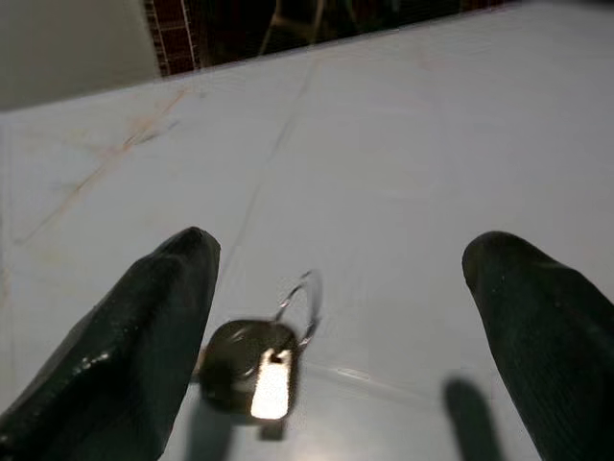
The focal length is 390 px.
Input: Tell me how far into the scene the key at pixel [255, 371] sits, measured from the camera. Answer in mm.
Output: 133 millimetres
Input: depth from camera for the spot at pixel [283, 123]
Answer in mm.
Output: 304 millimetres
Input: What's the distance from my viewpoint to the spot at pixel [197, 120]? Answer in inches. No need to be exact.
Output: 12 inches
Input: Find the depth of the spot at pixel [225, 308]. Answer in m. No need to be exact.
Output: 0.17 metres
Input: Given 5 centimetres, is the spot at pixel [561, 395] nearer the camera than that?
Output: no
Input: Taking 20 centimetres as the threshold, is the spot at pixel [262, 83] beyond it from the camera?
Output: yes
